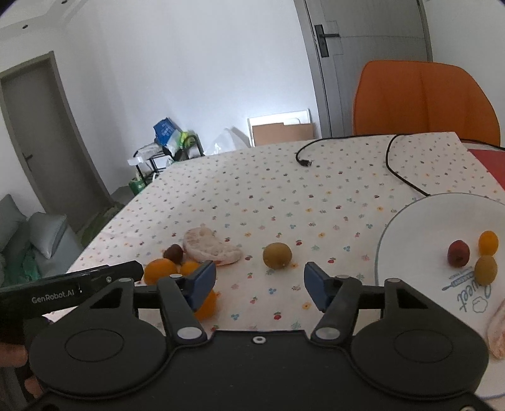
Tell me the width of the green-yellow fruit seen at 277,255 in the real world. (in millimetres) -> 28 mm
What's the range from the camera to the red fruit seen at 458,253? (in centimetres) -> 15 cm
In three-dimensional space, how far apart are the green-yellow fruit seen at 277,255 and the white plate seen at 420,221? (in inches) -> 6 in
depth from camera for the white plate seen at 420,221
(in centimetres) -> 19 cm
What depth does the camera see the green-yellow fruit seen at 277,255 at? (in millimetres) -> 220 mm
